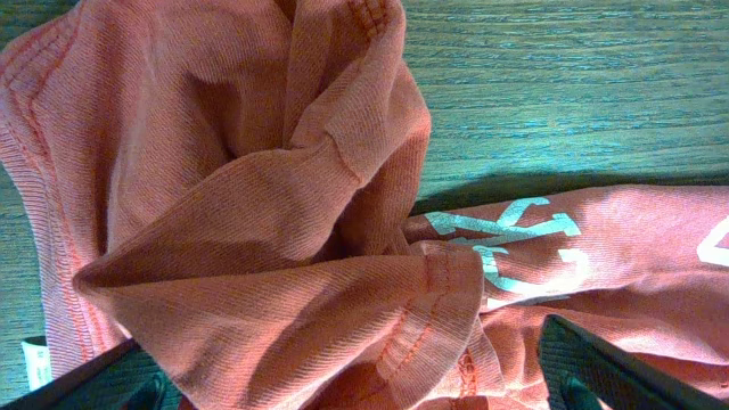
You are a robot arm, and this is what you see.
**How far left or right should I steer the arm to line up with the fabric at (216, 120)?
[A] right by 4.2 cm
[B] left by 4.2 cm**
B

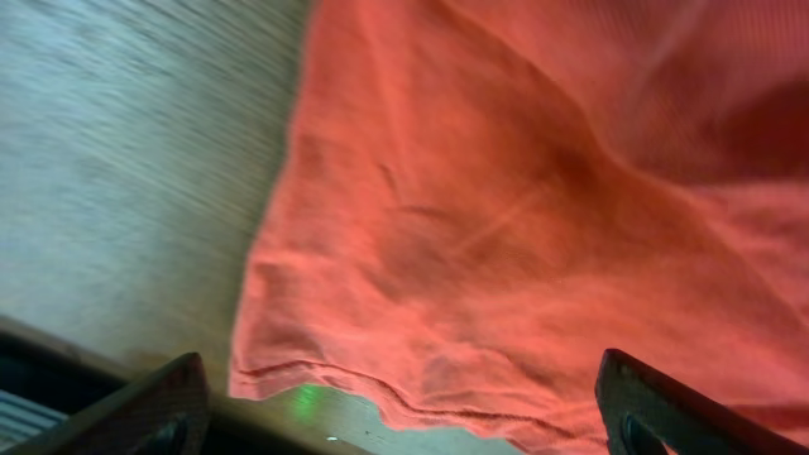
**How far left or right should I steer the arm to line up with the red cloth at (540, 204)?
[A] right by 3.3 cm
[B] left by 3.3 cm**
A

